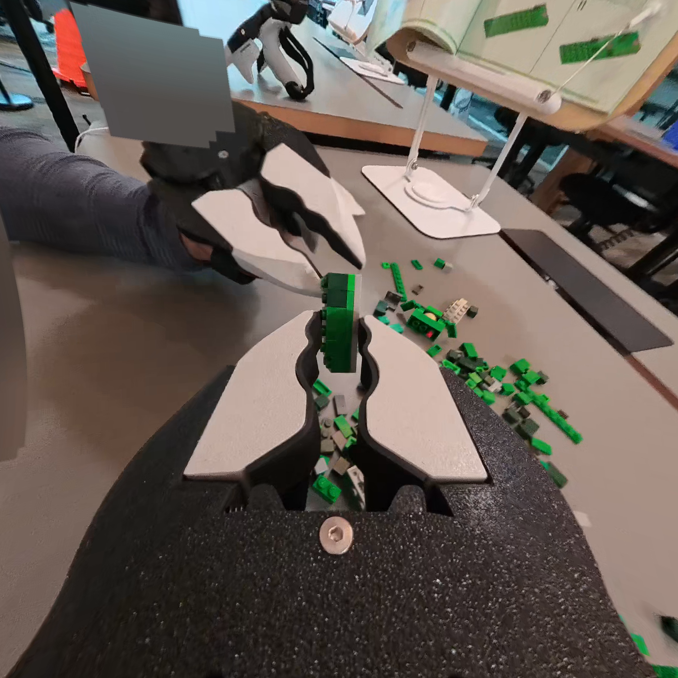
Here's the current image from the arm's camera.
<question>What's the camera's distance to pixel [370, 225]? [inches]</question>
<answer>15.6 in.</answer>
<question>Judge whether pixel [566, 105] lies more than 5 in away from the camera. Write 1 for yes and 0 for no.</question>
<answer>1</answer>
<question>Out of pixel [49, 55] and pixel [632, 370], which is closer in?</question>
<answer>Pixel [632, 370].</answer>
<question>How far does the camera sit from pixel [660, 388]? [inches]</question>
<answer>11.9 in.</answer>
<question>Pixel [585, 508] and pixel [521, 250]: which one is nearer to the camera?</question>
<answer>Pixel [585, 508].</answer>
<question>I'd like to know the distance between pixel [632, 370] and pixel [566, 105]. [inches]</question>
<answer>11.9 in.</answer>
